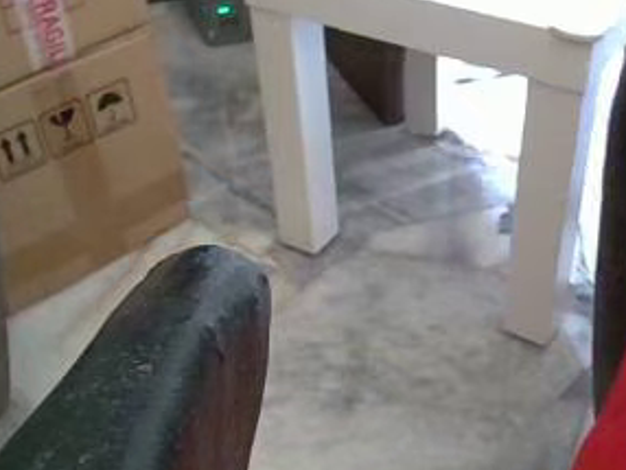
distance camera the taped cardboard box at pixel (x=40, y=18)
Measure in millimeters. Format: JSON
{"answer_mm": 852}
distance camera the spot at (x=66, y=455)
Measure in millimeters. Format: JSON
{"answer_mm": 65}
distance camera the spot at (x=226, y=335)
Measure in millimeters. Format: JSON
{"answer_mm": 85}
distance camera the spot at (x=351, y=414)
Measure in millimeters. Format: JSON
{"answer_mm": 834}
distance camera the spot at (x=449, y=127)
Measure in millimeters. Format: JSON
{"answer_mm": 1180}
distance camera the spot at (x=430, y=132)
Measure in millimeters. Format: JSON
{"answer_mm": 1170}
